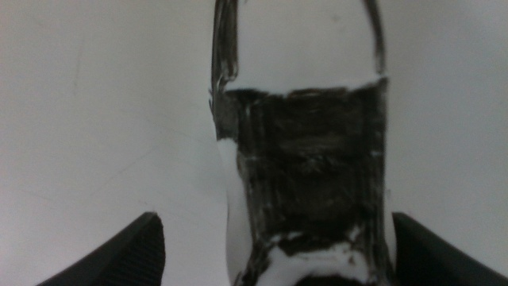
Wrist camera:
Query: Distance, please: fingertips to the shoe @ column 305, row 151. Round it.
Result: about 5 cm
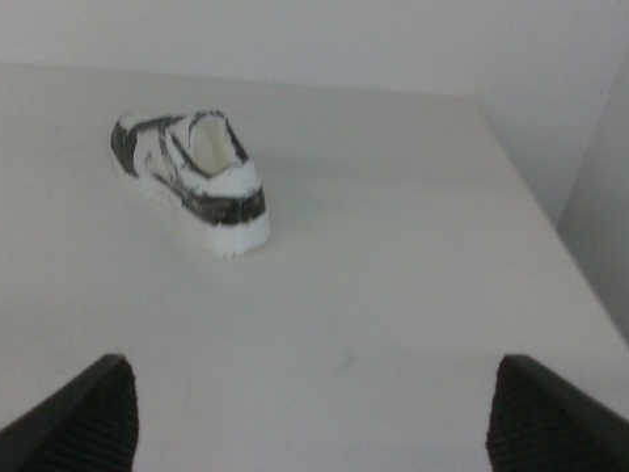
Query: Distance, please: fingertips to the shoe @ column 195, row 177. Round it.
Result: about 25 cm
